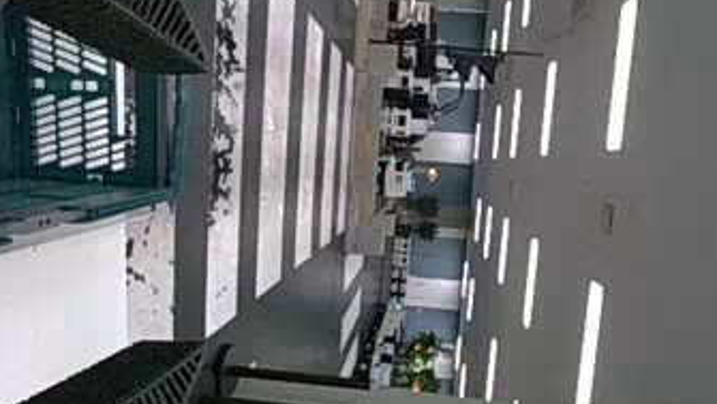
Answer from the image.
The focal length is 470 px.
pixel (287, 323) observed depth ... 413 centimetres
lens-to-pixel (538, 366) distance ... 555 centimetres
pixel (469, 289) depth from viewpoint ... 1257 centimetres
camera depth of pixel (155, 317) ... 206 centimetres
